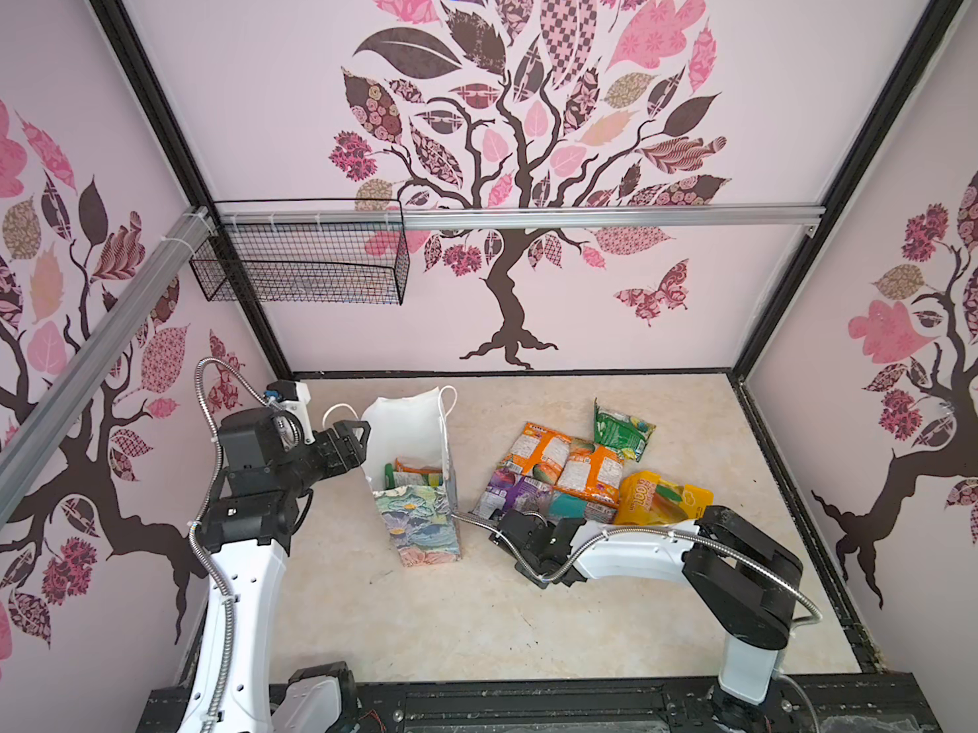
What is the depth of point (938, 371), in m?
0.732
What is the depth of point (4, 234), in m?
0.547
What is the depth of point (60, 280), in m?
0.623
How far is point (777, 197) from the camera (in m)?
0.960
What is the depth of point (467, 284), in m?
1.092
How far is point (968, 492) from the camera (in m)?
0.692
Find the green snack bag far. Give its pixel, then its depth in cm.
(629, 435), 105.7 cm
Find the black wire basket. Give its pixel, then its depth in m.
(367, 266), 0.830 m
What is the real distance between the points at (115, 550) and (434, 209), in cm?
78.6
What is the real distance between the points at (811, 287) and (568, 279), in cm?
52.0
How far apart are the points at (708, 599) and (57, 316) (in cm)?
85.2
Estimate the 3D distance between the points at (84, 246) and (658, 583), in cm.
105.2
